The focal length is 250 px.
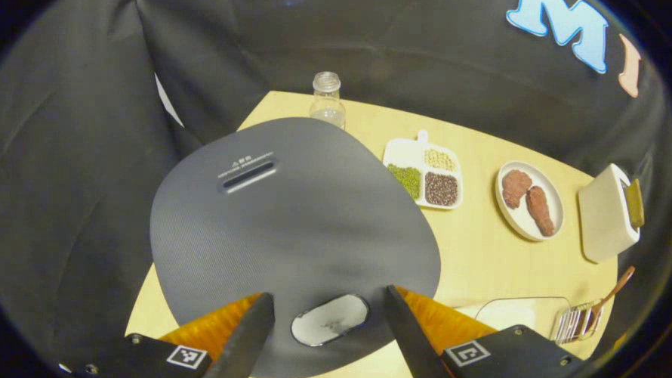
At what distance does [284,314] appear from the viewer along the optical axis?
15.1 cm

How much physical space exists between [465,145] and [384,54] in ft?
1.072

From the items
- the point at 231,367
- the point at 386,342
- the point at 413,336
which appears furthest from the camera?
the point at 386,342

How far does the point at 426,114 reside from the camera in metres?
0.631

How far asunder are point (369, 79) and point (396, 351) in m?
0.668

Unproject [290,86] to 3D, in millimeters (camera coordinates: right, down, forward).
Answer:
(-129, -335, 628)

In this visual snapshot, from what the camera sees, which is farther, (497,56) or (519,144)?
(519,144)

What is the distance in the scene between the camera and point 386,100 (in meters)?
0.617

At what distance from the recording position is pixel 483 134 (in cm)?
58.6

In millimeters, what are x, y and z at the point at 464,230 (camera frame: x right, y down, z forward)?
(246, 87, 407)

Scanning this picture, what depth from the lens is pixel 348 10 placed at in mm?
400

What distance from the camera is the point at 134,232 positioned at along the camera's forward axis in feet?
2.081

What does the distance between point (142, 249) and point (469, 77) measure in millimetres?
1245

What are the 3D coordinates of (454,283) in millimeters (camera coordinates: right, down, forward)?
(204, 181, 346)

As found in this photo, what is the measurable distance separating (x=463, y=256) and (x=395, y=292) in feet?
1.016

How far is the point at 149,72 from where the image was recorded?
49.2 centimetres

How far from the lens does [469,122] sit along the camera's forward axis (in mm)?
613

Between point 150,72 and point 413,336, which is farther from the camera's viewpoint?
point 150,72

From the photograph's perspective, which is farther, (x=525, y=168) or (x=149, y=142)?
(x=149, y=142)

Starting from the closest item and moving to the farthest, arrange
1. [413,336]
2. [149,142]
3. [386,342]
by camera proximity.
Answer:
[413,336], [386,342], [149,142]

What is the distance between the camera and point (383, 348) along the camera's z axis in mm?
284

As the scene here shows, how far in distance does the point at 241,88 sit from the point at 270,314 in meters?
0.716

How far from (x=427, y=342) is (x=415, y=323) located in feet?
0.066
